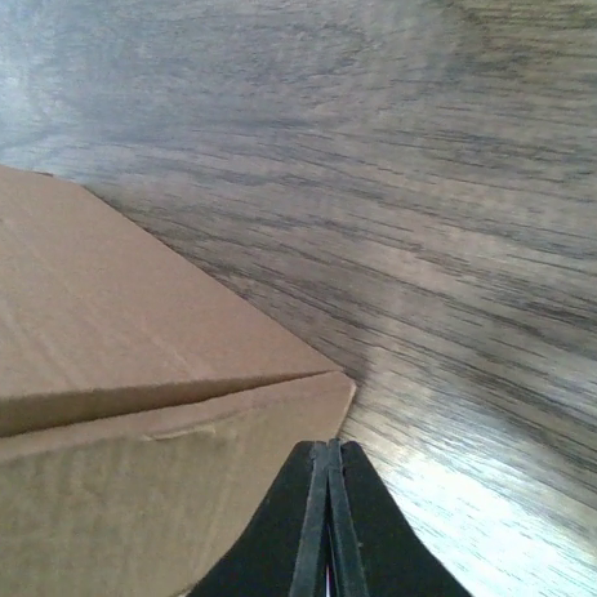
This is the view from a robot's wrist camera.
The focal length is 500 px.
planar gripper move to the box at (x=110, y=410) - left 3.3 centimeters; up 2.2 centimeters
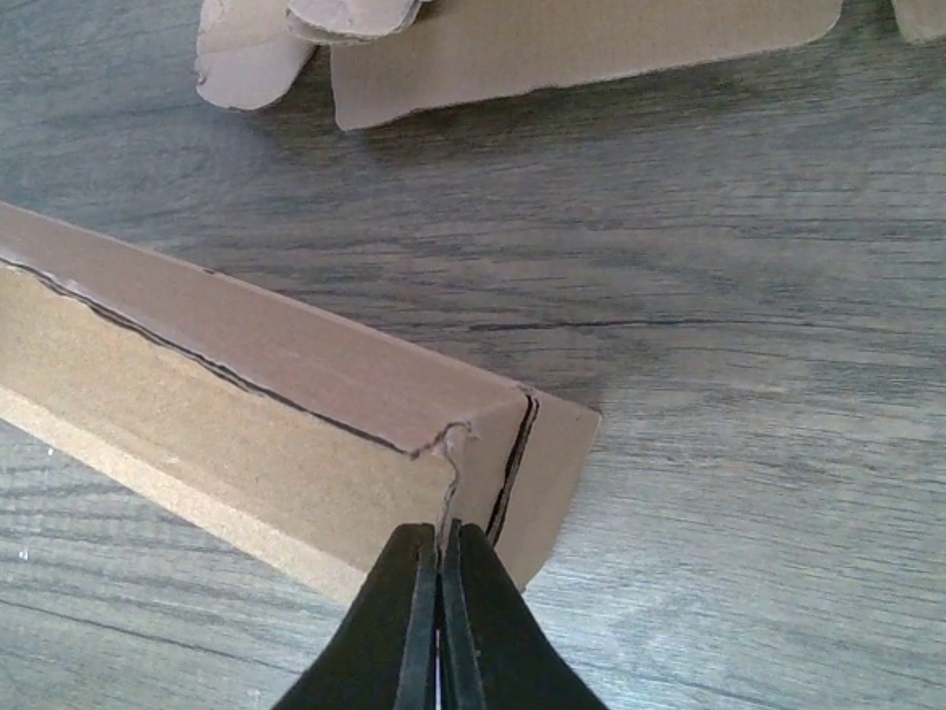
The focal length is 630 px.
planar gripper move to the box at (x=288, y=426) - left 3.0 centimeters; up 0.1 centimeters
